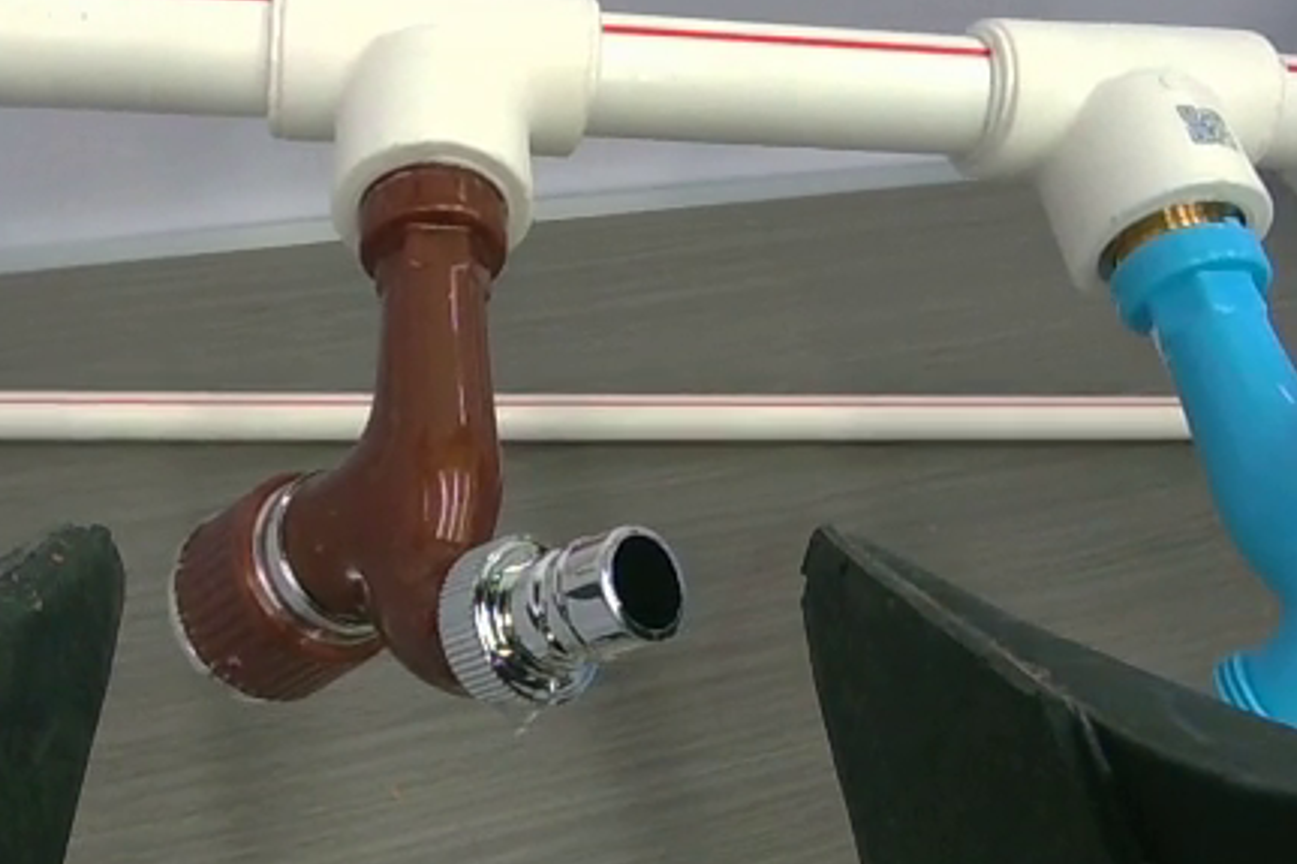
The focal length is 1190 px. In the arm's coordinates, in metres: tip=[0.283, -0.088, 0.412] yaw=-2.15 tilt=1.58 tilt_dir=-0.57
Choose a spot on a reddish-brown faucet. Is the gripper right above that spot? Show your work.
Reddish-brown faucet: pixel (320, 570)
Where the gripper would land: (456, 577)
Offset right in the image ≈ -0.019 m
Offset up in the image ≈ 0.018 m
Image right, in the arm's axes = (cos(yaw), sin(yaw)) = (cos(-2.15), sin(-2.15)) = (-0.547, -0.837)
Image up, in the arm's axes = (-sin(yaw), cos(yaw)) = (0.837, -0.547)
Move = offset right × image right + offset up × image up = -0.019 × (-0.547, -0.837) + 0.018 × (0.837, -0.547) = (0.025, 0.006) m
New position = tip + move = (0.283, -0.088) + (0.025, 0.006) = (0.308, -0.082) m
Distance to move = √(0.025² + 0.006²) = 0.026 m
Lined up (within 0.02 m)? 0.026 ≥ 0.02, so no
